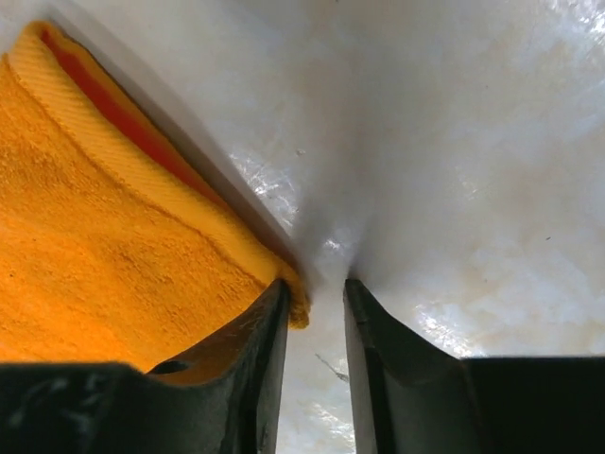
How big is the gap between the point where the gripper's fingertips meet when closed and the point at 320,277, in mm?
3

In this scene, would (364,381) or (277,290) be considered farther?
(277,290)

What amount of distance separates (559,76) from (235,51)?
8.3 cm

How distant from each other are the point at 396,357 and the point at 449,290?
0.239 feet

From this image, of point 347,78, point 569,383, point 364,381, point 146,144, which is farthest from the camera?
point 146,144

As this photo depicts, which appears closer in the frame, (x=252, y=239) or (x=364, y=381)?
(x=364, y=381)

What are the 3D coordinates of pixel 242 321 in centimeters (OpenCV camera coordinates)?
(-1.5, 2.3, 10.2)

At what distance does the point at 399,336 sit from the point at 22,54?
0.125 metres

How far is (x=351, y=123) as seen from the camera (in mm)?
115

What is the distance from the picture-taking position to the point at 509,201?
4.61 inches

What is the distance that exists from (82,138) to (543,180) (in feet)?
0.447

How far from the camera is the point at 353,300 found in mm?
118

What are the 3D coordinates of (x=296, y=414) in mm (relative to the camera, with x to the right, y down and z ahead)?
(-3, 96, 209)

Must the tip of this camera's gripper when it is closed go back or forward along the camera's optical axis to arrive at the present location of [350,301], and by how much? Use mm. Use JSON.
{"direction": "back", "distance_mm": 27}

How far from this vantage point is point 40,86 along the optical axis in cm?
12.1

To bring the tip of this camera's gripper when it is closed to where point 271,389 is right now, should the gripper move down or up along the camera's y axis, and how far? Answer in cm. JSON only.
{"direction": "down", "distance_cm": 1.9}

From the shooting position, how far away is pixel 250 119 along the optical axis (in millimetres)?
121

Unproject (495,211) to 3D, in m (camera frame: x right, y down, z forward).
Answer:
(0.059, -0.005, 0.120)

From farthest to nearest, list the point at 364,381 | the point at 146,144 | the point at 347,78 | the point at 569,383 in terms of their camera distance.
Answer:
the point at 146,144
the point at 347,78
the point at 364,381
the point at 569,383

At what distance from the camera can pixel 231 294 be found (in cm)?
15.9

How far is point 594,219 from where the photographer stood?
0.375ft

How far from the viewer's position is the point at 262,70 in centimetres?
11.2

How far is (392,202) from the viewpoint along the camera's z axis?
126mm

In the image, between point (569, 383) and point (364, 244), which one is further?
point (364, 244)

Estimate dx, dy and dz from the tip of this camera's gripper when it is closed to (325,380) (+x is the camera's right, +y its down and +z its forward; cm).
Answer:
(0.5, 4.9, 3.8)

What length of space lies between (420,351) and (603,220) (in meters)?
0.078

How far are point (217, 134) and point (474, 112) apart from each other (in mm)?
74
